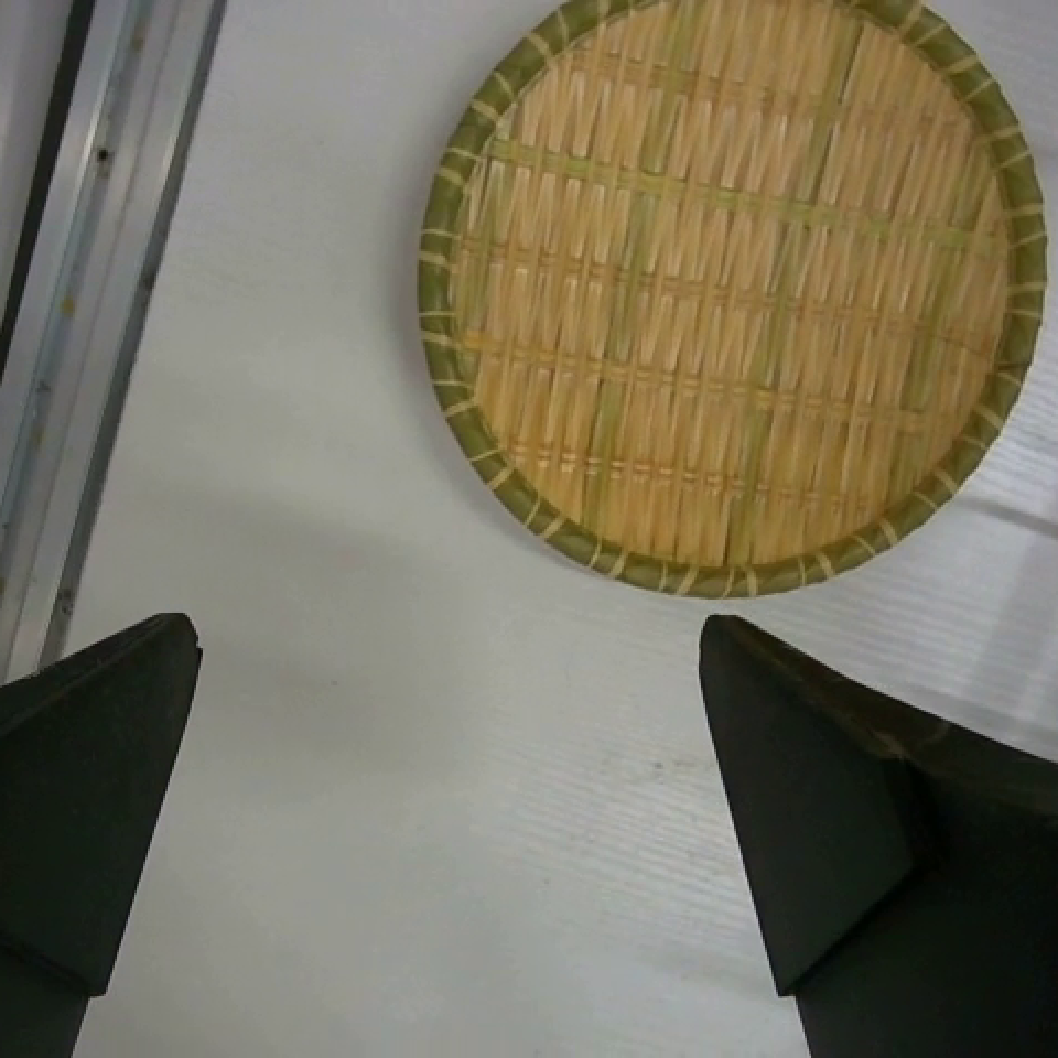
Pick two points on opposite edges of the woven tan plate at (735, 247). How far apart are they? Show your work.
Actual size ≈ 17.6 cm
Edge pixels: (419, 298), (1041, 298)
Apparent size = 1041 - 419 = 622 px
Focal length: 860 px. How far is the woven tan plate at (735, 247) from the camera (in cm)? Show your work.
Distance from the camera = focal length · actual size / apparent size = 860 · 17.6 / 622 = 24.3 cm
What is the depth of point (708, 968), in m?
0.297
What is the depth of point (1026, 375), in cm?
24.5
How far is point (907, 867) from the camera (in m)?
0.079
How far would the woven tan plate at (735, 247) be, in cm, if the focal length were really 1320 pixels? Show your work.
Distance from the camera = focal length · actual size / apparent size = 1320 · 17.6 / 622 = 37.4 cm
